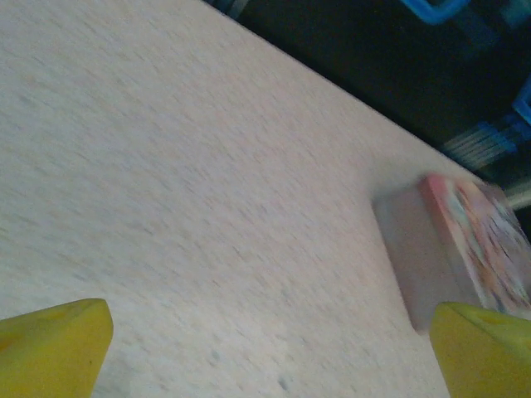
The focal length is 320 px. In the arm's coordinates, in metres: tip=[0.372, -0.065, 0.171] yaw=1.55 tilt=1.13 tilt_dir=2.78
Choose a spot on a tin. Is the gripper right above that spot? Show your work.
Tin: pixel (473, 240)
Going straight down, the gripper lands at: (124, 356)
Error right in the picture ≈ 0.339 m
Error up in the picture ≈ 0.138 m
Picture right, in the arm's axes = (cos(yaw), sin(yaw)) = (cos(1.55), sin(1.55)) = (0.021, 1.000)
Picture up, in the arm's axes = (-sin(yaw), cos(yaw)) = (-1.000, 0.021)
Move = error right × picture right + error up × picture up = 0.339 × (0.021, 1.000) + 0.138 × (-1.000, 0.021) = (-0.131, 0.342) m
Goal = tip + move = (0.372, -0.065) + (-0.131, 0.342) = (0.241, 0.277) m
Distance to move = √((-0.131)² + 0.342²) = 0.366 m
Lined up (within 0.02 m)? 0.366 ≥ 0.02, so no
